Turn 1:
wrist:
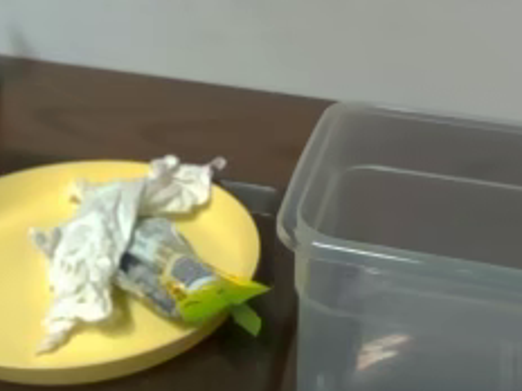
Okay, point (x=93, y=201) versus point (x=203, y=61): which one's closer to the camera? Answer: point (x=93, y=201)
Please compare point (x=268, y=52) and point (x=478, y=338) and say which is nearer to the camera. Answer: point (x=478, y=338)
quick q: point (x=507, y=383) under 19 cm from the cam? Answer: nope
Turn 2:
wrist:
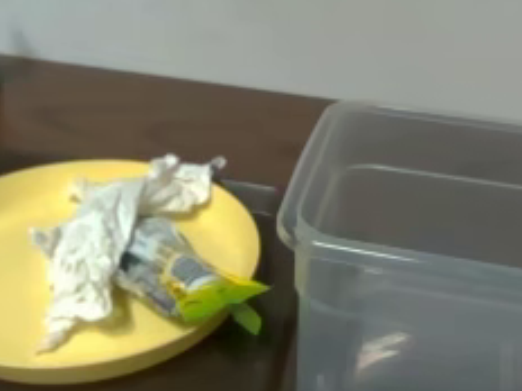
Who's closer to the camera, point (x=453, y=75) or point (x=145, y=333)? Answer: point (x=145, y=333)
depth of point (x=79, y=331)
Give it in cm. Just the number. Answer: 36.0
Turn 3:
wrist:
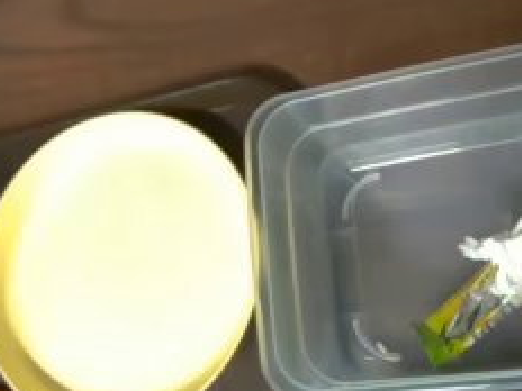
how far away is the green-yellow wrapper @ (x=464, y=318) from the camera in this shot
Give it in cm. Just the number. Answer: 33.2
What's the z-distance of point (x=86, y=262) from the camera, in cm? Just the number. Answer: 45.6
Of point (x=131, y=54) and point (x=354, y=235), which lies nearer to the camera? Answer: point (x=354, y=235)
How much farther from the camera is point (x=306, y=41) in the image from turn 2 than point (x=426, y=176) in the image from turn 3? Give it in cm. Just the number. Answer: 21.6
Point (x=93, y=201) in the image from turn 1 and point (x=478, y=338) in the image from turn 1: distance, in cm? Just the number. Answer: 23.1
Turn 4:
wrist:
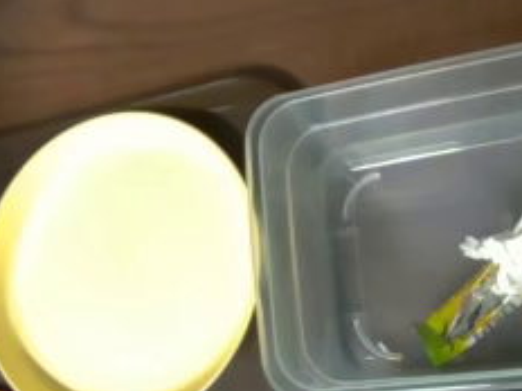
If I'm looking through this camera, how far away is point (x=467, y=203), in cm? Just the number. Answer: 37.6
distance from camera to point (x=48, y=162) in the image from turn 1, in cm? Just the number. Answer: 50.8
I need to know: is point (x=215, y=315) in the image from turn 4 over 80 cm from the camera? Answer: nope
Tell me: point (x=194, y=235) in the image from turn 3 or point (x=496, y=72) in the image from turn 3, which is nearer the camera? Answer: point (x=496, y=72) in the image from turn 3
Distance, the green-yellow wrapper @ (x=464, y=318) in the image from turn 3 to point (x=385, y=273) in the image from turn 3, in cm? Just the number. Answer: 6.2
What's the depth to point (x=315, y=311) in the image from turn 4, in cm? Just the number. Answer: 33.8
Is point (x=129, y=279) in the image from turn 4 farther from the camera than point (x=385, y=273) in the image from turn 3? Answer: yep
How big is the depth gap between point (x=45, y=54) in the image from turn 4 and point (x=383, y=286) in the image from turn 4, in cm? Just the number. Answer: 12.4
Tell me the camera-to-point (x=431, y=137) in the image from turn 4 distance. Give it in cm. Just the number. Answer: 37.6
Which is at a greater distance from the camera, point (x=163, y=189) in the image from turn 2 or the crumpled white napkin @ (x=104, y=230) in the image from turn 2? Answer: point (x=163, y=189) in the image from turn 2
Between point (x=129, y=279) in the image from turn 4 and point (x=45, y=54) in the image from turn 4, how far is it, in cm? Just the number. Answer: 17.3
